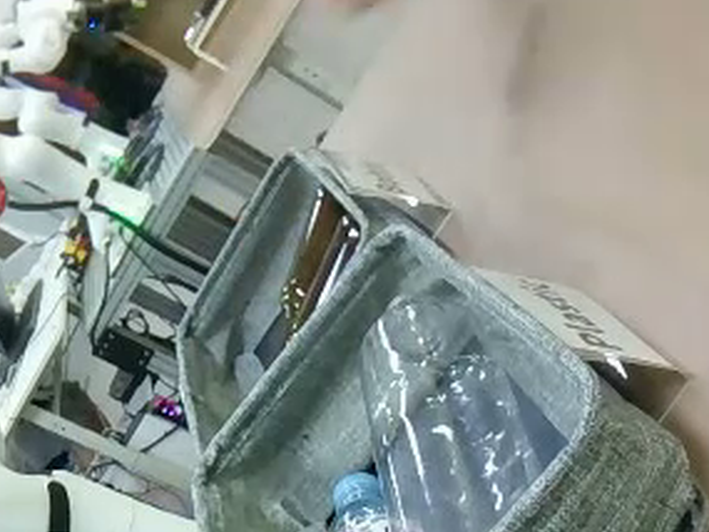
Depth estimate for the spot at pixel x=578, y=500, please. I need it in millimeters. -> About 331 mm.
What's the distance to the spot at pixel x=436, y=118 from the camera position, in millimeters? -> About 805 mm.
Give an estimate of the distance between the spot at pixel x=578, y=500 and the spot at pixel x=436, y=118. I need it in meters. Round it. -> About 0.52 m.
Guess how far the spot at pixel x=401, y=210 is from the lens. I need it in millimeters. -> About 686 mm.
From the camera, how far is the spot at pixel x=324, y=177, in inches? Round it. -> About 28 in.
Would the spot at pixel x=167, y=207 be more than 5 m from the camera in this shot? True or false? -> False.
